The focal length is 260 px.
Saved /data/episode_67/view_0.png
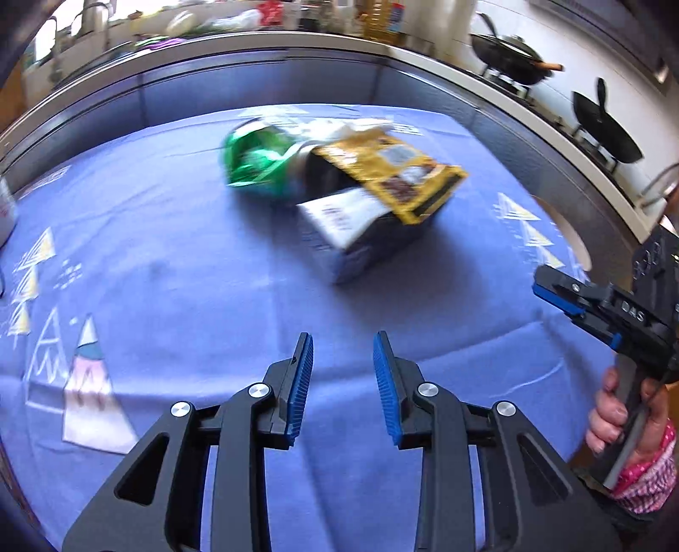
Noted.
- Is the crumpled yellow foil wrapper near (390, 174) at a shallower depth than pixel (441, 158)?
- yep
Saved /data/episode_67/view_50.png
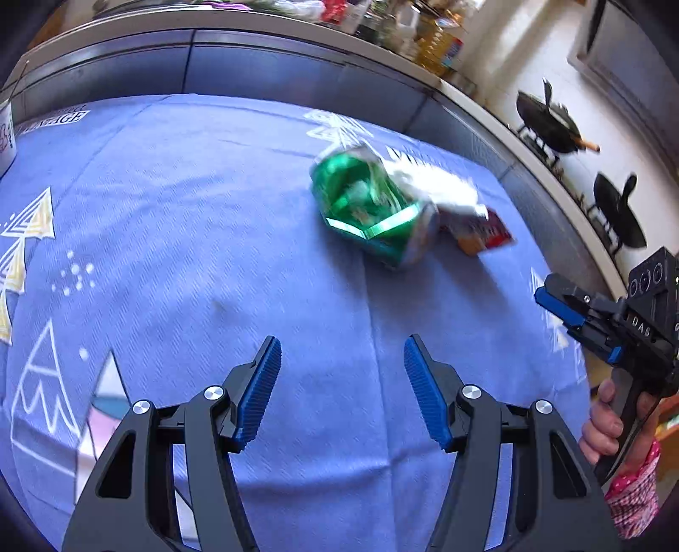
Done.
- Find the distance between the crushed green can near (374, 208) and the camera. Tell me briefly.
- 18.5 centimetres, roughly.
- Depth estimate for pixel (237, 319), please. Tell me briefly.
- Close to 13.7 centimetres.
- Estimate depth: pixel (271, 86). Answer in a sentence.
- I'd estimate 46.3 centimetres.
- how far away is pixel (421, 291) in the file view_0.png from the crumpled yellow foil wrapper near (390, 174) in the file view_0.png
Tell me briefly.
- 9.1 centimetres or so.
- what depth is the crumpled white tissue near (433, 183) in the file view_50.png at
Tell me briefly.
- 22.7 centimetres, roughly.
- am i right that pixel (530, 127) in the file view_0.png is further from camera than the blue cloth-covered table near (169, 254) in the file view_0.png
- yep
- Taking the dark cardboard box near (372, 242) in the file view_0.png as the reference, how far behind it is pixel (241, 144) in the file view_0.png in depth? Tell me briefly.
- Just about 3.1 centimetres.
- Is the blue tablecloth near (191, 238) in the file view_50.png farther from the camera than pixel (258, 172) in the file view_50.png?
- nope
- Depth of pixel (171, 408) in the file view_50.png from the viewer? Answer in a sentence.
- It's 6.9 centimetres away.
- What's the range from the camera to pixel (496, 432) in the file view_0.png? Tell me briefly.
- Roughly 5.5 centimetres from the viewpoint.
